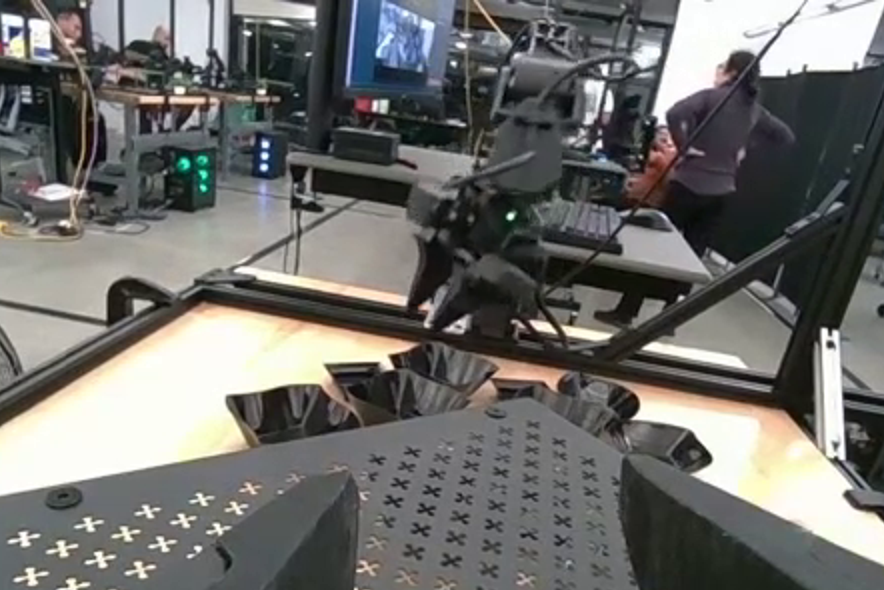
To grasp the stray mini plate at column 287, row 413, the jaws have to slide left.
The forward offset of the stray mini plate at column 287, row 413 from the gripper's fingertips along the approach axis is 39.2 centimetres.
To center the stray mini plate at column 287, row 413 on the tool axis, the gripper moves 12.4 centimetres left and 16.4 centimetres down.
